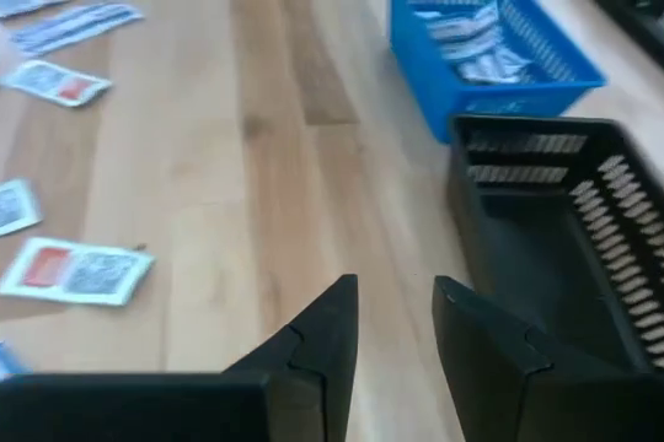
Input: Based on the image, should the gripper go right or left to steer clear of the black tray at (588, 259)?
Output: Left.
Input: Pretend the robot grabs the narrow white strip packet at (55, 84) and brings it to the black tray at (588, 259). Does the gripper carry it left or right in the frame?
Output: Right.
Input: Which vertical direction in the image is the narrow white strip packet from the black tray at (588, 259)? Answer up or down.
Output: Up.
